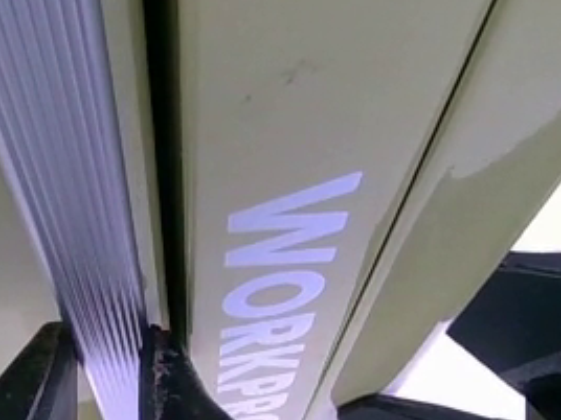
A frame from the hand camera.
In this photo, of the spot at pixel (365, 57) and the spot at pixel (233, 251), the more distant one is the spot at pixel (233, 251).
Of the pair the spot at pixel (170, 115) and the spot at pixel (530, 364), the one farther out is the spot at pixel (530, 364).
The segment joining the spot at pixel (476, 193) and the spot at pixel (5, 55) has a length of 2.8 in.
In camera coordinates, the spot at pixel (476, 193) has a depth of 4.9 in.
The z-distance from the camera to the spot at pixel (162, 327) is 5.5 in.
